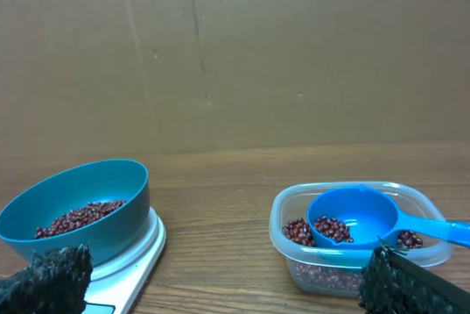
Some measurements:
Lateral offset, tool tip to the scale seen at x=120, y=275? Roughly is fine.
Left by 12 centimetres.
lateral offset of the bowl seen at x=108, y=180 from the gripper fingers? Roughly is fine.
Left by 18 centimetres.
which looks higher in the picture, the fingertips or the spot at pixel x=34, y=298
The fingertips.
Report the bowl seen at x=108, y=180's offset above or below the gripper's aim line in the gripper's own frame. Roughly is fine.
Down by 13 centimetres.
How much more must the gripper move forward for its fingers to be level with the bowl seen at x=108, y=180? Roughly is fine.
29 centimetres.
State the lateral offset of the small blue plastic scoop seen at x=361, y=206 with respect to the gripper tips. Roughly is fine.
Right by 14 centimetres.
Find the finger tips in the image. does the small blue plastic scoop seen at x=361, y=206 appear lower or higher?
Higher.
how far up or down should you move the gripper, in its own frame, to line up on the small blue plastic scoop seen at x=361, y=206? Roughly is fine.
Down by 11 centimetres.
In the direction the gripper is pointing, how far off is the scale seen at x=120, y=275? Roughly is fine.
16 centimetres.
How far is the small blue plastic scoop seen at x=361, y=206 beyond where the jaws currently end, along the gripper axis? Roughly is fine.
20 centimetres.
